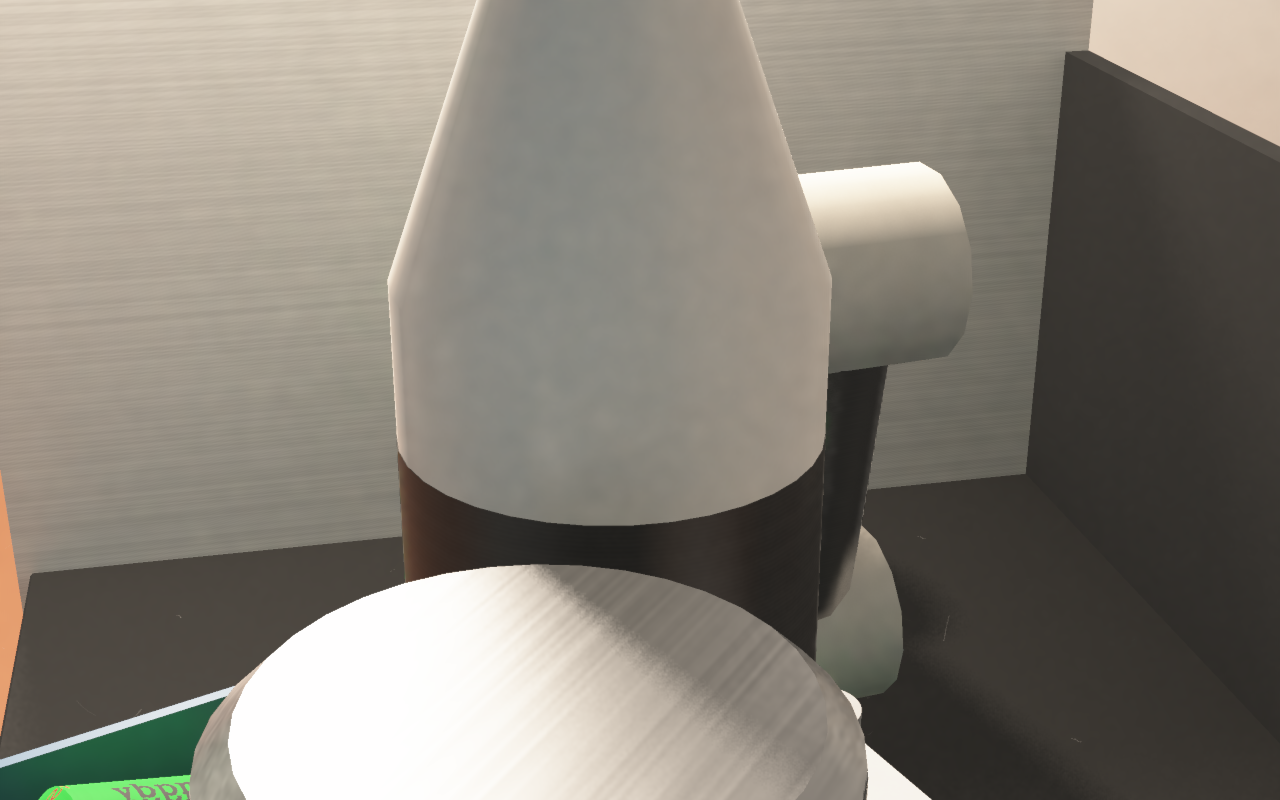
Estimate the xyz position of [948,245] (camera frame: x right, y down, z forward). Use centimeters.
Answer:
(14.7, -7.4, 86.2)

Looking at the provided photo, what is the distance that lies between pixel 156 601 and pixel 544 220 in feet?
4.111

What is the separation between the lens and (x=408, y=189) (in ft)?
4.547

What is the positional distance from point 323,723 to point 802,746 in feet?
0.151

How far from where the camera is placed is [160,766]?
34.44 inches

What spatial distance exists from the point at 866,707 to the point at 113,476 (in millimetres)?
617

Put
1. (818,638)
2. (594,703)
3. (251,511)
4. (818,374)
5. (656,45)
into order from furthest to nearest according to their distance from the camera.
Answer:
(251,511) → (818,638) → (818,374) → (656,45) → (594,703)

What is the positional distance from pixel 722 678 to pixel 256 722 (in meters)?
0.046

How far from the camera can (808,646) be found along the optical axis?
10.07 inches

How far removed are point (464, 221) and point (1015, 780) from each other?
103.8 cm

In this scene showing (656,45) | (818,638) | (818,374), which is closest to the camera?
(656,45)

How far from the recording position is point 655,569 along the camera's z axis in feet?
0.754

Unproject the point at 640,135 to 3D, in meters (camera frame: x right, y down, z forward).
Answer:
(0.000, -0.032, 0.216)

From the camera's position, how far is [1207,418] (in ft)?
4.214

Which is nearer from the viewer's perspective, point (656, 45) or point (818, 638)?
point (656, 45)

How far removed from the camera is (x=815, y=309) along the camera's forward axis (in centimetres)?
23.3

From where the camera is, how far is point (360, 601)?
19.6 centimetres

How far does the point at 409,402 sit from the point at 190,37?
114.0cm

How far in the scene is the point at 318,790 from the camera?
0.164m

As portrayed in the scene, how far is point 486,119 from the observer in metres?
0.221

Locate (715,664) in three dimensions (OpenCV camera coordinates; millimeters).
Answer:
(8, 27, 184)

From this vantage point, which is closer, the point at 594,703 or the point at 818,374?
the point at 594,703
